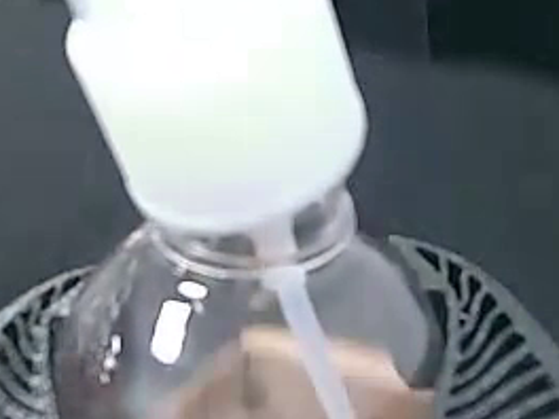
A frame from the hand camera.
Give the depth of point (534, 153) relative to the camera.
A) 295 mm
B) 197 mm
A
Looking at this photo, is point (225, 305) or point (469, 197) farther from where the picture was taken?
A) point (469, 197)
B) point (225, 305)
A
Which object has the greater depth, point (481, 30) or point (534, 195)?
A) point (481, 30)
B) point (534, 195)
A
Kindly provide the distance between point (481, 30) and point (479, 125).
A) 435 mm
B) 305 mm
B
